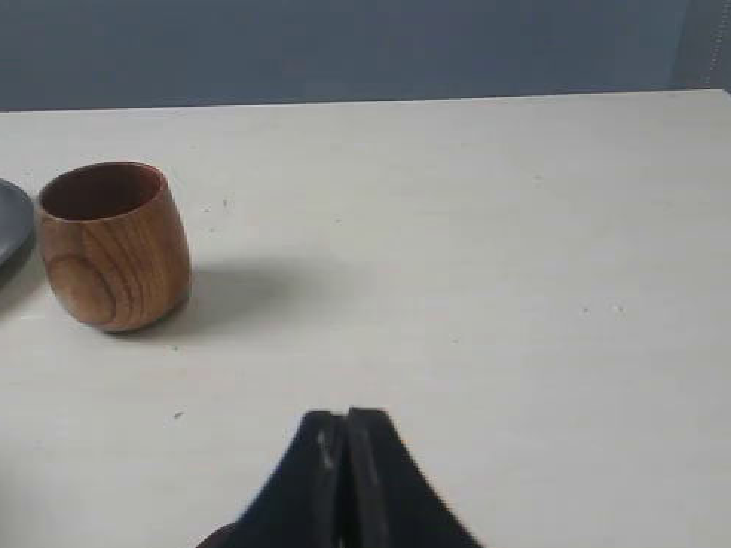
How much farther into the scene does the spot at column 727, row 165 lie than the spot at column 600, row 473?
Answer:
22.6 cm
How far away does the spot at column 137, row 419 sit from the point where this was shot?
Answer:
35.2 cm
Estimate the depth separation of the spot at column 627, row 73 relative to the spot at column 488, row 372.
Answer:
57.9 cm
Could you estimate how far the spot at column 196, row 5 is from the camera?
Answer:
83.8 cm
